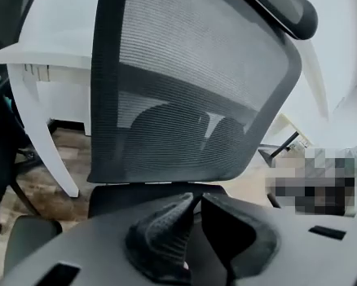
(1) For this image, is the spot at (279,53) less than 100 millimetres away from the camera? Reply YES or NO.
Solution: NO
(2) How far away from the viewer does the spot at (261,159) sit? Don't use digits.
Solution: One thousand seven hundred twenty-three millimetres
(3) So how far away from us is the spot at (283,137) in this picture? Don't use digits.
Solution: Two thousand six millimetres
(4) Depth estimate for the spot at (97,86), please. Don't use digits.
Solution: One hundred seventy-six millimetres
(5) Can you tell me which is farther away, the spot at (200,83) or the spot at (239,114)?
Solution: The spot at (239,114)
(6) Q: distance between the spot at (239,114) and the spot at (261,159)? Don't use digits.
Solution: One thousand nine hundred eleven millimetres
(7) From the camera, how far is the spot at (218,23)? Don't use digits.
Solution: One hundred sixty-two millimetres
